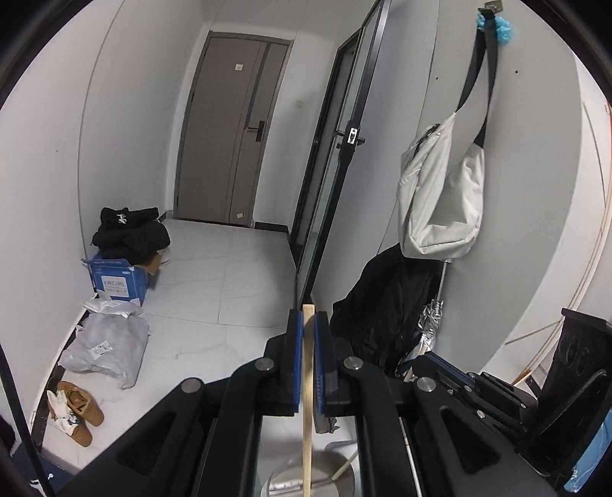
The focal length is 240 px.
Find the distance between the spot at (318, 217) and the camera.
Its depth is about 1.440 m.
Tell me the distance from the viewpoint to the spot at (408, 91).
0.604 m from the camera.
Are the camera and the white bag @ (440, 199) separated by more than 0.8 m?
No
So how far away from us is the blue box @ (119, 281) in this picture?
Approximately 0.904 m.
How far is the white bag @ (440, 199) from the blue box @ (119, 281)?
Just about 1.324 m.
